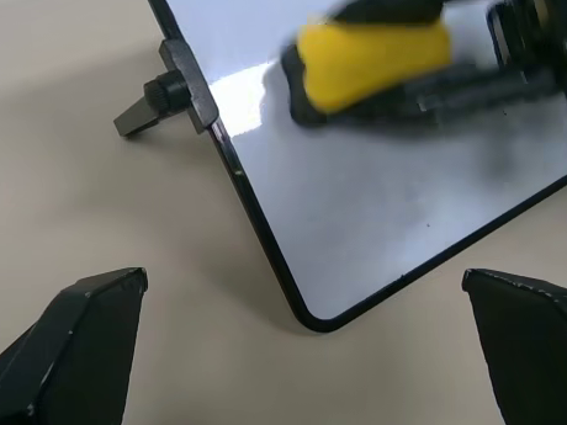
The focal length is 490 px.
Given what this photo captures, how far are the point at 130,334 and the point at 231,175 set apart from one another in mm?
87

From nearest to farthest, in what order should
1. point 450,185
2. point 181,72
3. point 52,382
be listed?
1. point 52,382
2. point 181,72
3. point 450,185

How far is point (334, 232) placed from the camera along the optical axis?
182 mm

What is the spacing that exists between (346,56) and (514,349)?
114 millimetres

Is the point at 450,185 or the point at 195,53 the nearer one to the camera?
the point at 195,53

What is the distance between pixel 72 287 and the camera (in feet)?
0.260

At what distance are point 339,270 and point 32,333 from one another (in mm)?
128

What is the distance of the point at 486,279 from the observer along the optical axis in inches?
3.92

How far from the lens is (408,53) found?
0.169 meters

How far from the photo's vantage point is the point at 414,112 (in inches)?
6.85

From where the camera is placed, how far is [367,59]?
16.8cm

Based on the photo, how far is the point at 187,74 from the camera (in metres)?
0.166

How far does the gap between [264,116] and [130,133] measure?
0.291 ft

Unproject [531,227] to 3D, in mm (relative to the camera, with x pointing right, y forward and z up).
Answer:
(114, 226, -7)

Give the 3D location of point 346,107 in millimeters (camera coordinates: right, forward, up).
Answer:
(22, 176, 37)

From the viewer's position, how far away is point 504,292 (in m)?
0.091

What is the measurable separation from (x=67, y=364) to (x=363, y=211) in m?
0.140

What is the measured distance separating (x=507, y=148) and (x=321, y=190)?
0.311 ft

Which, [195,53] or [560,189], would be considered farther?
[560,189]

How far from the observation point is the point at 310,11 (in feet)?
0.616

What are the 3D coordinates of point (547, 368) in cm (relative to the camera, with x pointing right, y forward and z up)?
(4.1, 7.6, -2.5)

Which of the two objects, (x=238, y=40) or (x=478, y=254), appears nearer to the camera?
(x=238, y=40)

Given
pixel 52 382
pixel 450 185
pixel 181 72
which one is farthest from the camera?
pixel 450 185
